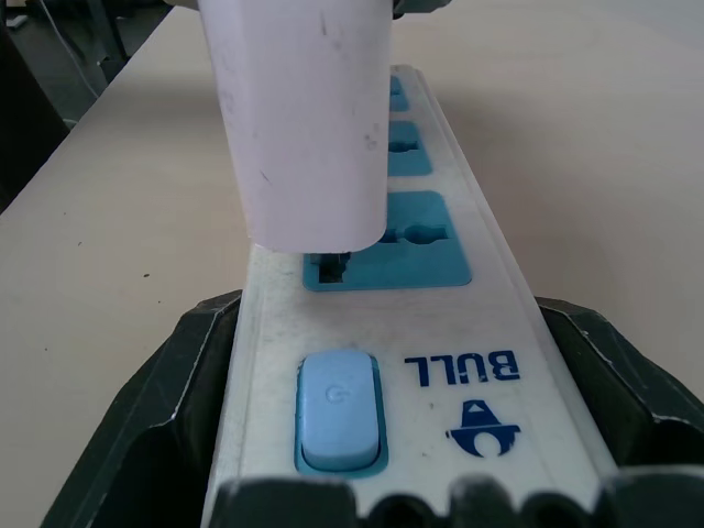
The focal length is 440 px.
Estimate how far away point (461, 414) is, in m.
0.065
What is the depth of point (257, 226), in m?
0.071
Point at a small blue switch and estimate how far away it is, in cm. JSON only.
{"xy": [338, 424], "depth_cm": 6.3}
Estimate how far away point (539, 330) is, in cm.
7.5
